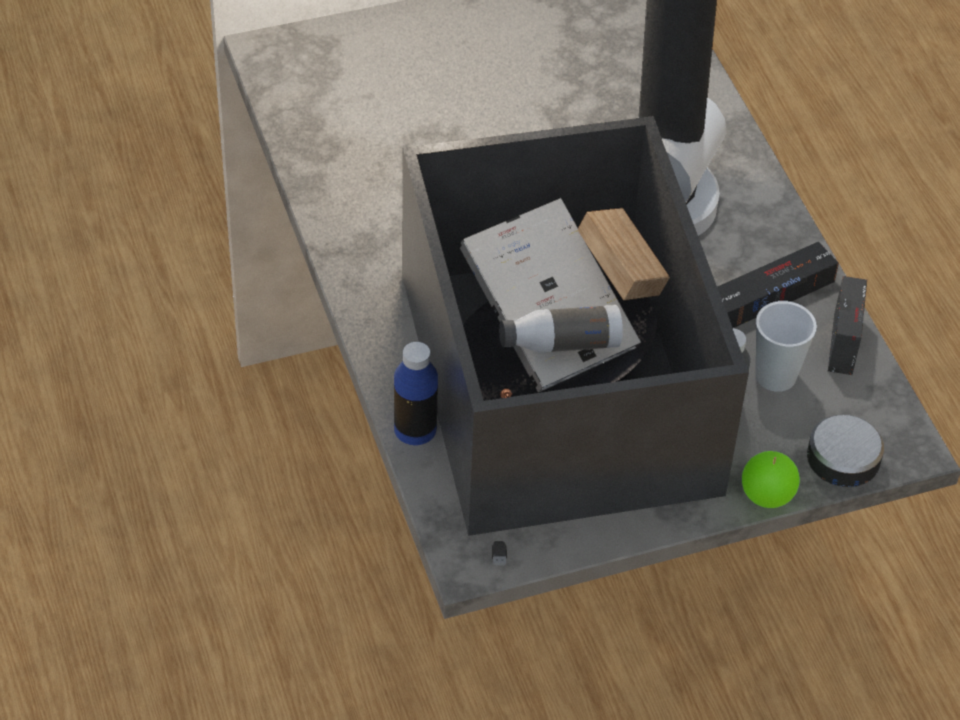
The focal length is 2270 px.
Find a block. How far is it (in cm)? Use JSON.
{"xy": [623, 254], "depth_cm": 258.1}
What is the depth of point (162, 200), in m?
3.83
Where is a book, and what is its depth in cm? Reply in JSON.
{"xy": [543, 279], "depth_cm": 260.1}
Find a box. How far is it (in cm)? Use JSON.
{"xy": [847, 325], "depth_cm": 267.4}
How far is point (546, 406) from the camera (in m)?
2.40
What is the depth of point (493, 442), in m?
2.42
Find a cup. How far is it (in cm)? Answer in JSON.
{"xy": [782, 343], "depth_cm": 270.3}
